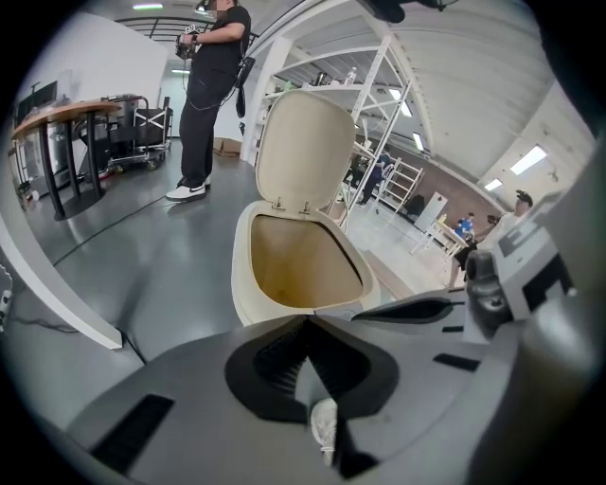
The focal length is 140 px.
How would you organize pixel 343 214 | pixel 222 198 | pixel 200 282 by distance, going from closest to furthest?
pixel 200 282 < pixel 222 198 < pixel 343 214

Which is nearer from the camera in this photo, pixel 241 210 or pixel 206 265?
pixel 206 265

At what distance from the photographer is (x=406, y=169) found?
14.262 feet

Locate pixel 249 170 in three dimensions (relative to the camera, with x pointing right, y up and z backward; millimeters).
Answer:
(-801, 1047, -1789)

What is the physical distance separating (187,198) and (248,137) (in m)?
1.706

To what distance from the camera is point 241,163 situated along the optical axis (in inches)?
76.17

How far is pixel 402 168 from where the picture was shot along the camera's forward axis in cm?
440.9

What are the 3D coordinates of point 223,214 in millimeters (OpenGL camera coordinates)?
(-576, 211, -902)

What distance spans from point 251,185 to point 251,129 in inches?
48.85

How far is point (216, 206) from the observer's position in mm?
947

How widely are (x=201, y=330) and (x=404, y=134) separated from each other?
20.380ft

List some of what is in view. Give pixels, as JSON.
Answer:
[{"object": "round table", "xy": [66, 115]}, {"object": "lid", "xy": [305, 152]}]

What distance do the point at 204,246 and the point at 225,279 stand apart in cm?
24.3

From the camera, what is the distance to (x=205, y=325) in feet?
1.382

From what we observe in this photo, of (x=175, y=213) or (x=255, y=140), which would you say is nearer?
(x=175, y=213)

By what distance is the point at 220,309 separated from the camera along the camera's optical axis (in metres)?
0.486

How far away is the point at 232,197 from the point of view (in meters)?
1.102

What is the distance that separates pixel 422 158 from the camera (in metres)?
3.951
